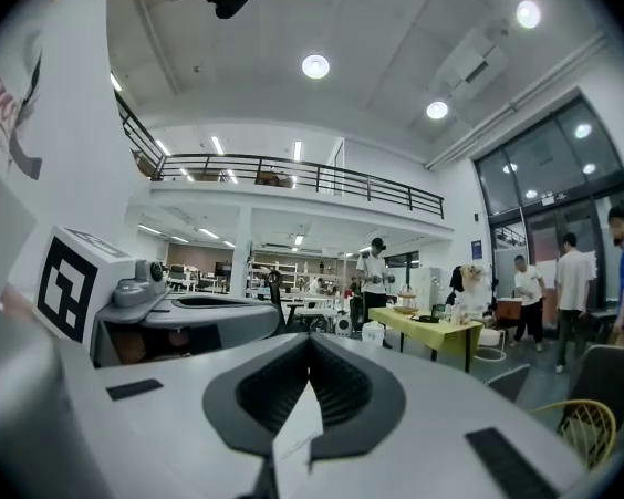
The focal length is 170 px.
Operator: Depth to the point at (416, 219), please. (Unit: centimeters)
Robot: 378.6 cm from the camera.
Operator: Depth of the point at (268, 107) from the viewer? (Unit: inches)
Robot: The point at (268, 107) sits about 142.8 in away.
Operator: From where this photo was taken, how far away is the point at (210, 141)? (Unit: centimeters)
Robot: Depth: 513.4 cm.
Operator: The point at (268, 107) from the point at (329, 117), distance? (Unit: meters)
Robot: Looks like 1.685 m.
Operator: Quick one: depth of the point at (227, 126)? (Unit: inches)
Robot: The point at (227, 126) sits about 180.6 in away.
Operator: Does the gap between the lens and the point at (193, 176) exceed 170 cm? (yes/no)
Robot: Yes.
